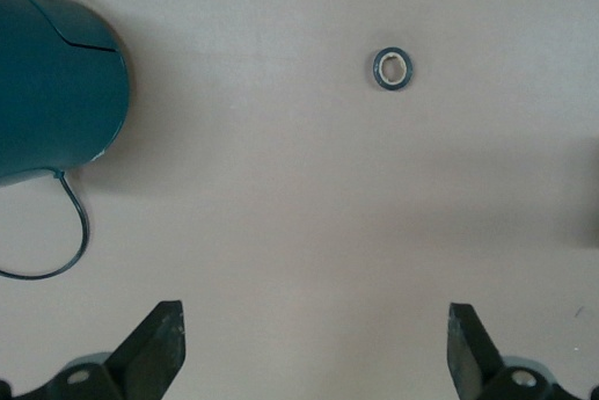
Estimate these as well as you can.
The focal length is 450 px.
[request] the black tape roll how wide
Measure in centimeters. A rough figure will do. Digits only.
[reply] 5
[request] Using depth, how far is the black tape roll at (x=394, y=70) from the large dark teal round container at (x=34, y=93)? Measure in centimeters. A rough figure will do. Digits only.
[reply] 40
[request] Please identify which of the black tape roll and the large dark teal round container is nearest the camera.
[reply] large dark teal round container
